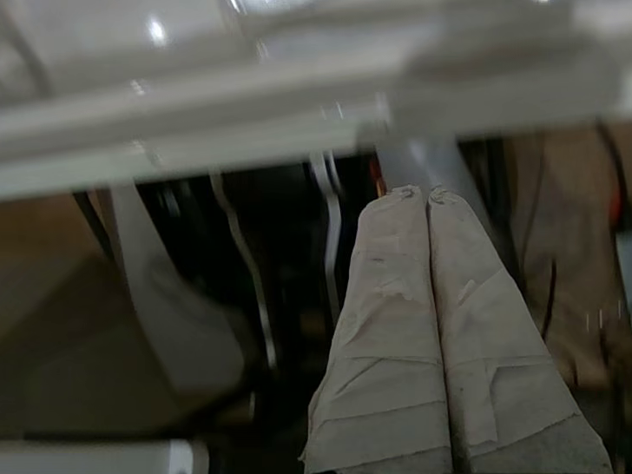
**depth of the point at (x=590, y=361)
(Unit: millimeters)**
About 961 mm

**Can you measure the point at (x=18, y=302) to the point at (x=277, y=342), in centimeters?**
About 66.9 cm

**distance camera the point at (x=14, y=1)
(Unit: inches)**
About 19.6 in

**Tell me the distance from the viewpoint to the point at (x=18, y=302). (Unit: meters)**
About 1.193 m

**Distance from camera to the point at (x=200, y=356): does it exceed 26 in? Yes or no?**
Yes

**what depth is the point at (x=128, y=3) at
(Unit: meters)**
About 0.469 m

